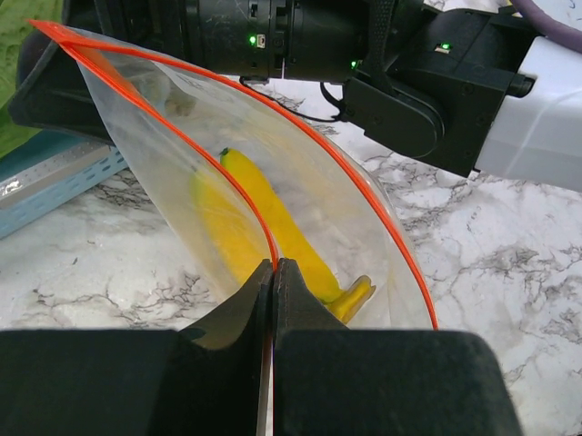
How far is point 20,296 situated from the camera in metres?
0.28

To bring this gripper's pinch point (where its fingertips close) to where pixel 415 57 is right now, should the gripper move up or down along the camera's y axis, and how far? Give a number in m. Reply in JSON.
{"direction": "up", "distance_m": 0.098}

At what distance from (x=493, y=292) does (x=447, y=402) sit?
45.8cm

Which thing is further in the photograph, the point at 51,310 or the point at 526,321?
the point at 526,321

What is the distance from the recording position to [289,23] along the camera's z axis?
18.9cm

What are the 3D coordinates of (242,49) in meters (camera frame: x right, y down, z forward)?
(-0.029, -0.095, 0.195)

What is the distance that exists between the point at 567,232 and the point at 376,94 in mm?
474

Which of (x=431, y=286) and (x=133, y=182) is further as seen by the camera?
(x=431, y=286)

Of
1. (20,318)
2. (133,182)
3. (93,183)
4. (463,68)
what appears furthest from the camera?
(133,182)

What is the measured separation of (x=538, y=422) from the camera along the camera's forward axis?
15.18 inches

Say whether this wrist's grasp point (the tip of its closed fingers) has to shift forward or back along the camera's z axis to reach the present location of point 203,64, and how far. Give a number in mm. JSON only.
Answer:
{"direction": "forward", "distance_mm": 50}

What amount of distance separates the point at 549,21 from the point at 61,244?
36.4 cm

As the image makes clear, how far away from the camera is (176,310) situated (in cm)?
31.4

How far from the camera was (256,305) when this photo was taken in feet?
0.31

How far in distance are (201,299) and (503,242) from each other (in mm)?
376

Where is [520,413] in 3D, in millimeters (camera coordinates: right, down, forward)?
(246, 208, 383)

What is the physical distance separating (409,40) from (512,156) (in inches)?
3.11

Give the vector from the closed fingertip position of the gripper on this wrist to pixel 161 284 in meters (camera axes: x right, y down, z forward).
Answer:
(-0.111, 0.037, 0.167)

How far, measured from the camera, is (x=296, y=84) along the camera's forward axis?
43.2cm

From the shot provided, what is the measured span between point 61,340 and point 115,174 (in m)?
0.34

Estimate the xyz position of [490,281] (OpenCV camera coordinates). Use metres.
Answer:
(0.237, 0.070, 0.427)

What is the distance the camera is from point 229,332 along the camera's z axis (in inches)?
2.94

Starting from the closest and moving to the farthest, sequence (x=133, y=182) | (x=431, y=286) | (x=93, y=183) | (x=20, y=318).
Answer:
(x=20, y=318)
(x=93, y=183)
(x=133, y=182)
(x=431, y=286)

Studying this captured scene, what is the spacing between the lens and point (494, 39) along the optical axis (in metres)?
0.17

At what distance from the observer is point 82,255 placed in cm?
30.5

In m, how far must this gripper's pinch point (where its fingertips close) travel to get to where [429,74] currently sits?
0.11

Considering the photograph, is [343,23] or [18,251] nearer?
[343,23]
